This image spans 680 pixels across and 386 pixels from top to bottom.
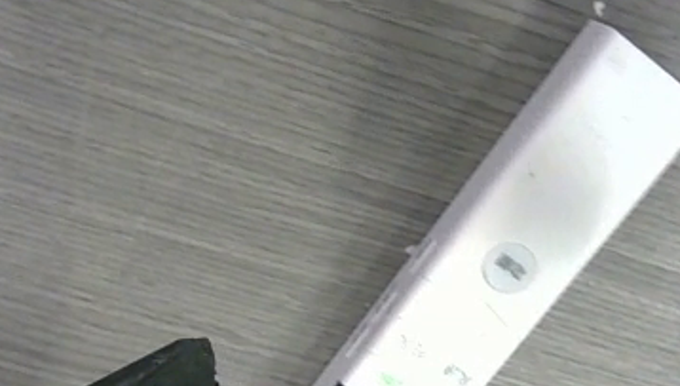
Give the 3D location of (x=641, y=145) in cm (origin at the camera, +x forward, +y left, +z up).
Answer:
(16.9, -6.4, 1.0)

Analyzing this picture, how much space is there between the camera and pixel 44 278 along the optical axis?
8.47 inches

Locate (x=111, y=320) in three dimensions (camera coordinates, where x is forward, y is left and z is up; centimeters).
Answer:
(21.7, 5.7, -3.3)

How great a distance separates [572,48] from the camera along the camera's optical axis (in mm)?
176

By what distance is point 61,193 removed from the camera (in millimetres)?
209

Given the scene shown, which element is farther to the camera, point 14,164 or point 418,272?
point 14,164

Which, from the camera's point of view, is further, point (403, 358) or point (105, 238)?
point (105, 238)

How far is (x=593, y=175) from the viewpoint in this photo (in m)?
0.171

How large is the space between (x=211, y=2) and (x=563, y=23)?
79 millimetres

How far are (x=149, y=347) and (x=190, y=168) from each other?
50 millimetres

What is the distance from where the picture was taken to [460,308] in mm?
182

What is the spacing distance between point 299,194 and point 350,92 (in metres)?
0.028

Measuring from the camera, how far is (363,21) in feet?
0.628

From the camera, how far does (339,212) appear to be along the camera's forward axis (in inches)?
8.04

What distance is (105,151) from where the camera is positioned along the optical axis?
205 millimetres

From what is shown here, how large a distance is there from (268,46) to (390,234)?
0.053 metres

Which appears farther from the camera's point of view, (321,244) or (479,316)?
(321,244)

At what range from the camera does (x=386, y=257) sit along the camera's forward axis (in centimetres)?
20.7

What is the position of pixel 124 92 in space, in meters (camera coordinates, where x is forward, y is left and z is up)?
(0.200, 0.048, 0.023)

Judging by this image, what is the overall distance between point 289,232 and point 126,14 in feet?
0.201
